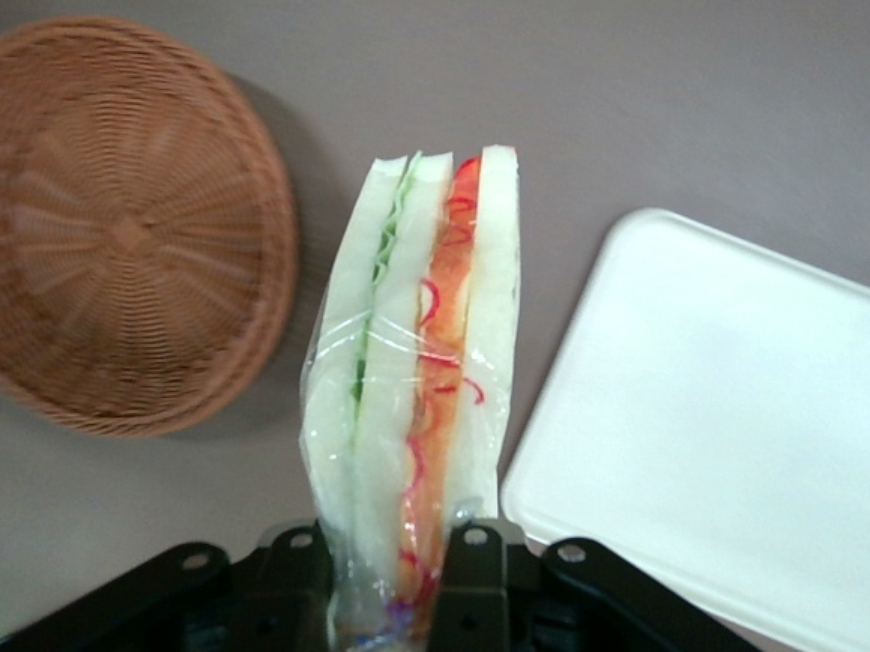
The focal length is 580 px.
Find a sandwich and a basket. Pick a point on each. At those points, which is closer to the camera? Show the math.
Sandwich: pixel (418, 367), depth ≈ 13.6 cm
Basket: pixel (122, 224), depth ≈ 44.4 cm
Depths: 13.6 < 44.4
Closer to the camera: sandwich
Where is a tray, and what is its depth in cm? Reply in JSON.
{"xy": [753, 427], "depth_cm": 42.5}
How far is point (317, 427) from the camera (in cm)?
13.3
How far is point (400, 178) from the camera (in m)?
0.184
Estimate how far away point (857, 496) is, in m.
0.423
